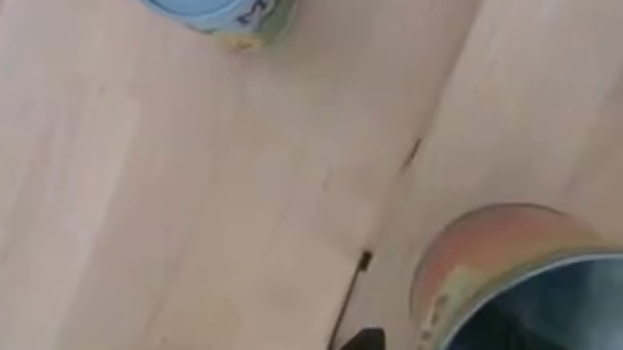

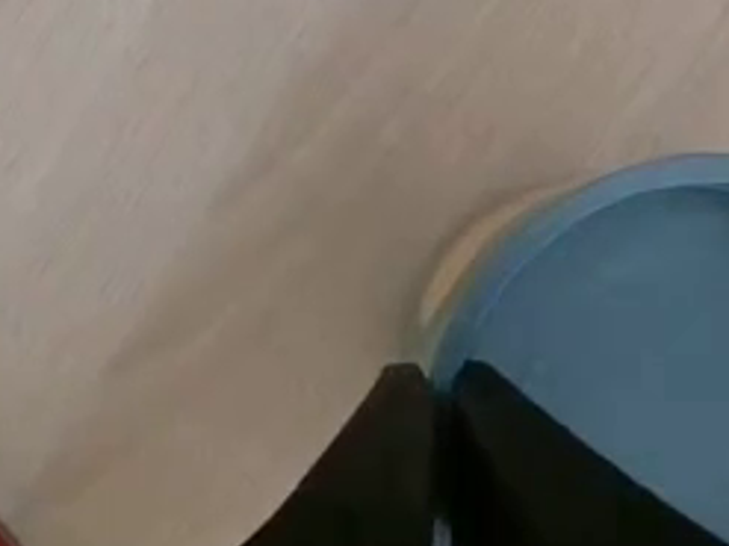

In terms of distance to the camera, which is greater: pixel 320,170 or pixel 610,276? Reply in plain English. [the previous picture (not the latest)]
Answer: Comparing pixel 320,170 with pixel 610,276, the object at greater depth is pixel 320,170.
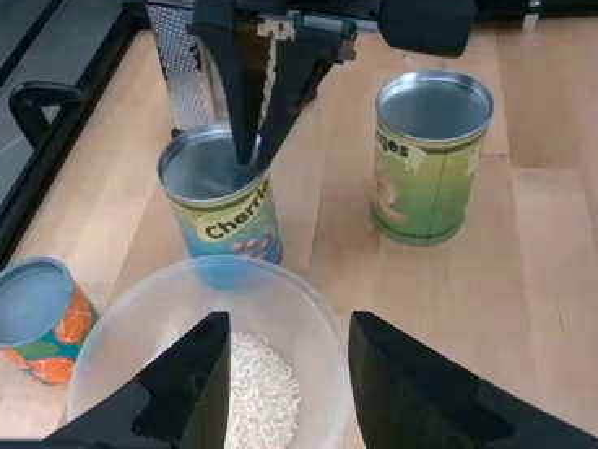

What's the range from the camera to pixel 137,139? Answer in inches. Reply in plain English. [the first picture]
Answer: The distance from the camera to pixel 137,139 is 14.2 inches.
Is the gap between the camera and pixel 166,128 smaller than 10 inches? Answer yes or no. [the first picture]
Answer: no
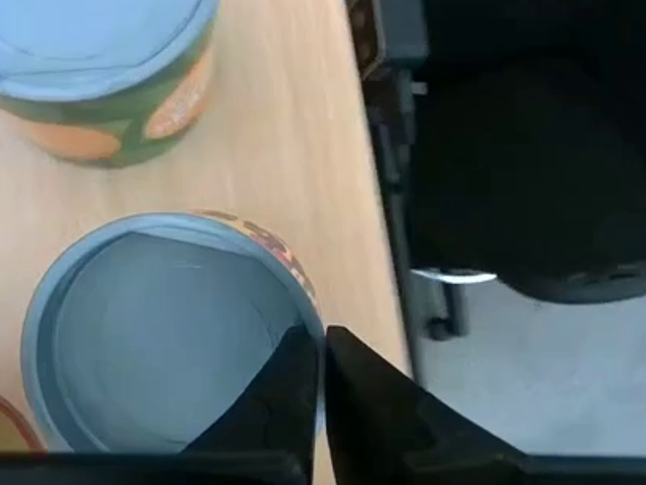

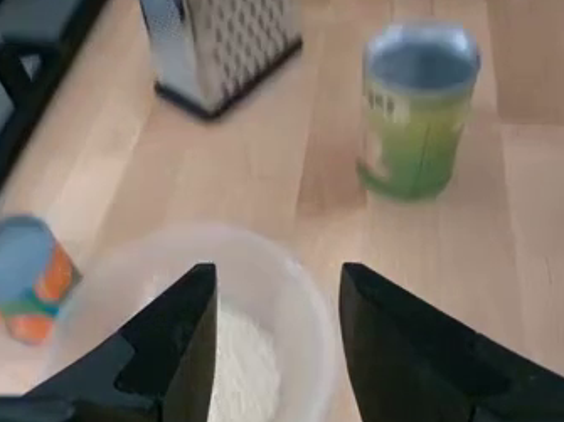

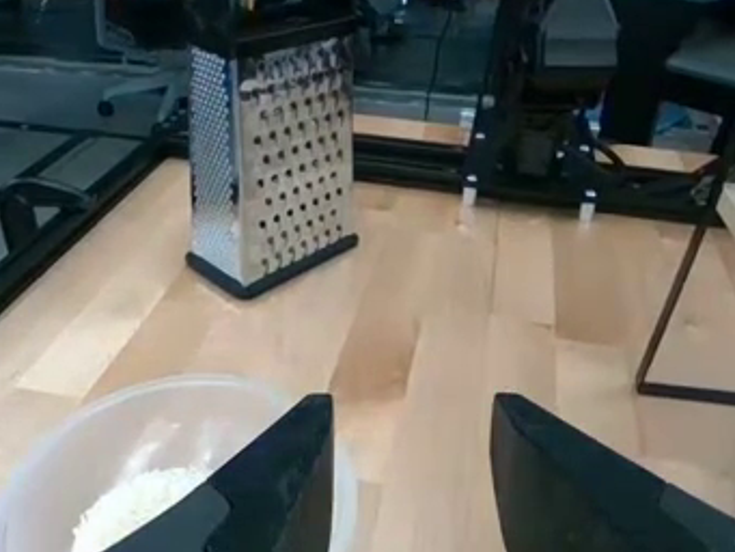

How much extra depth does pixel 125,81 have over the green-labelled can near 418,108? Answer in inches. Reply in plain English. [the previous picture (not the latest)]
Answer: The extra depth of pixel 125,81 over the green-labelled can near 418,108 is 6.9 inches.
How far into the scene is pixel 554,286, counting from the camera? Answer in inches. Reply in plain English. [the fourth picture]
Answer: The camera is separated from pixel 554,286 by 22.0 inches.
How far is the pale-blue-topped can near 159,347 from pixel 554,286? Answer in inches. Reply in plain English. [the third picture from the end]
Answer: The distance separating the pale-blue-topped can near 159,347 and pixel 554,286 is roughly 20.8 inches.
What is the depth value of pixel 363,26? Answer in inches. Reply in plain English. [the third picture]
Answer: Along the camera's viewing axis, pixel 363,26 is 10.4 inches out.
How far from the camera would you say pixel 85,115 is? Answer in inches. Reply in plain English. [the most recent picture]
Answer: The range from the camera to pixel 85,115 is 120.6 inches.
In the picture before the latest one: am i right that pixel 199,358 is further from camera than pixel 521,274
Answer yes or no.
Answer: no
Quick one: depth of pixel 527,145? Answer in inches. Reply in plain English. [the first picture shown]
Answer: Looking through the camera, pixel 527,145 is about 7.6 inches away.
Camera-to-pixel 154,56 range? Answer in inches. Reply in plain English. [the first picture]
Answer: The range from the camera to pixel 154,56 is 14.1 inches.
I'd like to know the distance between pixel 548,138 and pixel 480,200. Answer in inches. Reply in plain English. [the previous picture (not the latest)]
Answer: distance from pixel 548,138 to pixel 480,200 is roughly 3.1 inches
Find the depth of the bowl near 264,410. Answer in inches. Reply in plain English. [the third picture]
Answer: The estimated depth of the bowl near 264,410 from the camera is 11.9 inches.
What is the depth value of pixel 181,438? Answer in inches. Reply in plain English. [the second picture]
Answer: Looking through the camera, pixel 181,438 is about 6.5 inches away.
